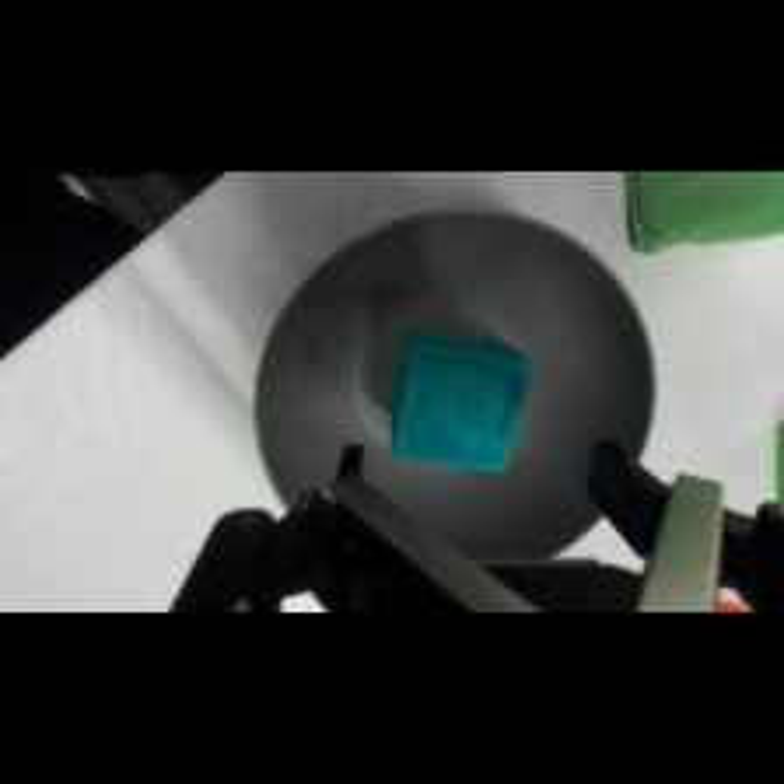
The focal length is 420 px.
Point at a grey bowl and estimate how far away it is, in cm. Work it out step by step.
Location: (334, 299)
Endpoints: (279, 322), (644, 431)
Apparent size = √((644 − 279)² + (431 − 322)²) = 381 px
True size ≈ 16.8 cm
Depth = focal length × true size ÷ apparent size = 420 × 16.8 ÷ 381 = 18.5 cm
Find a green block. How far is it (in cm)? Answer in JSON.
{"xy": [701, 211], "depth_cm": 19.6}
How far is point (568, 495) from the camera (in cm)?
21.7
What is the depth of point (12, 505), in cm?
26.1
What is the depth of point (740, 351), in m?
0.243
